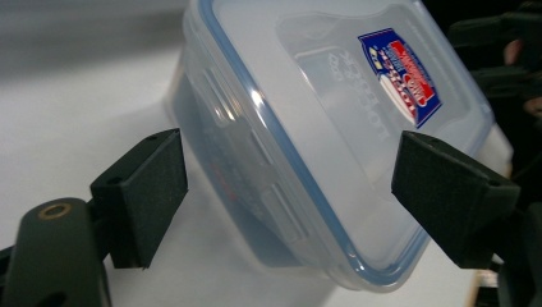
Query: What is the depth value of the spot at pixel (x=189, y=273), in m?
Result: 0.121 metres
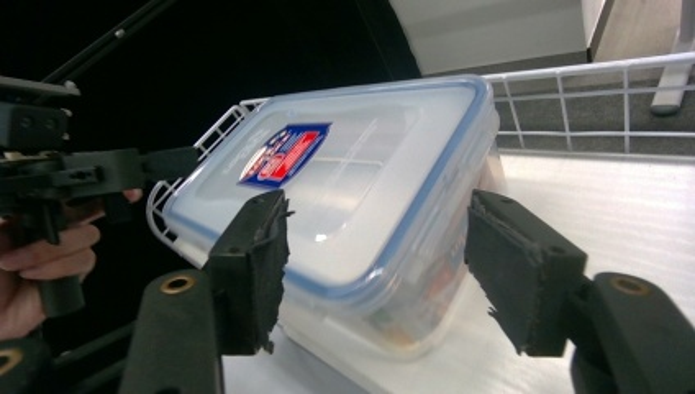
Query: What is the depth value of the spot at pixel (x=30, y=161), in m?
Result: 0.236 metres
